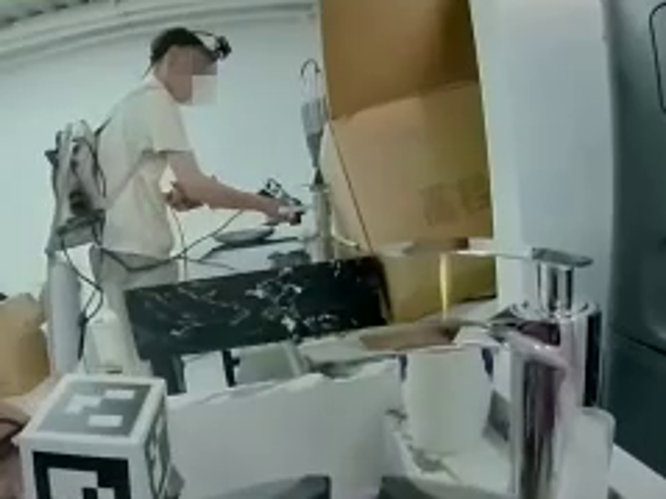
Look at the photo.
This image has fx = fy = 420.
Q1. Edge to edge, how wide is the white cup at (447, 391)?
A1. around 2.5 in

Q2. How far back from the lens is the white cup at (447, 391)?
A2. around 11.6 in

